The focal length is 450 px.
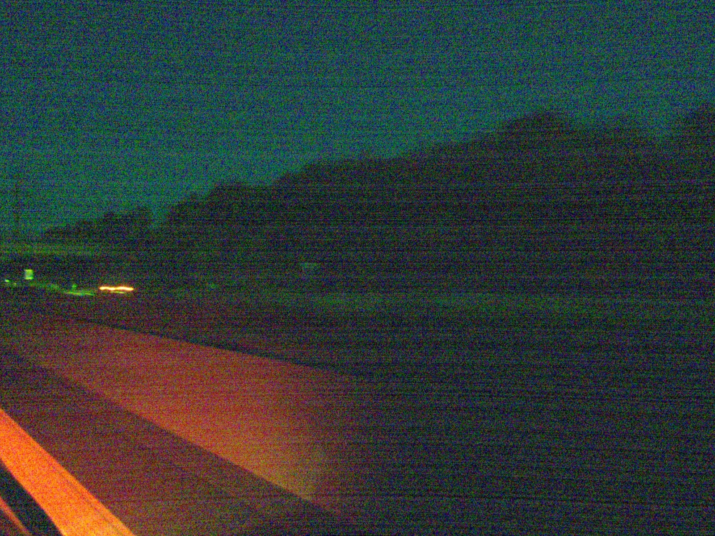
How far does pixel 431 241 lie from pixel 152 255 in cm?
4771

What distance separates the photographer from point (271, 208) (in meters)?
51.4

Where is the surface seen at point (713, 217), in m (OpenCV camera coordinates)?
(17.83, -2.44, 22.02)

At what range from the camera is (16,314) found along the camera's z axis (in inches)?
369

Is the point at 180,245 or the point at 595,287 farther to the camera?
the point at 180,245

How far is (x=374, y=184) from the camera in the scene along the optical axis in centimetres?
4011

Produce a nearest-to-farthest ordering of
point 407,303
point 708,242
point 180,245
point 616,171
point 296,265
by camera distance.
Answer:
point 407,303
point 708,242
point 616,171
point 296,265
point 180,245

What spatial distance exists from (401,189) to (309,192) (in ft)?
56.9

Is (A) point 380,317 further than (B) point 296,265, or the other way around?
(B) point 296,265

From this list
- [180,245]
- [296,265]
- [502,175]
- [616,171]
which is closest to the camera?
[616,171]

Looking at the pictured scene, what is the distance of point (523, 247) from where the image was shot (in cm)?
2850

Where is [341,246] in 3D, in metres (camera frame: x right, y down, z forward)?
(-1.36, -1.74, 37.45)

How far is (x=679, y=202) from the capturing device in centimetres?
2318

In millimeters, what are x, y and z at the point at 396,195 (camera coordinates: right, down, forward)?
(3373, -6022, 38246)

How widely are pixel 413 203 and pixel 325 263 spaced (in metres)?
9.29

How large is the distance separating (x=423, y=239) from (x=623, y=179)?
12.7m

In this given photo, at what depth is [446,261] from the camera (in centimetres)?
3033

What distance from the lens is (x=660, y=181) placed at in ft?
79.0

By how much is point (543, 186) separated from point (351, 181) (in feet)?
55.3

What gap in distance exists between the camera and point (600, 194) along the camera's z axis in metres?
26.3

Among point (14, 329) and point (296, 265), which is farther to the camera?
point (296, 265)

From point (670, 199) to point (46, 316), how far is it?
27.3 metres

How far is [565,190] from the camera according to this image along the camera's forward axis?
87.3ft
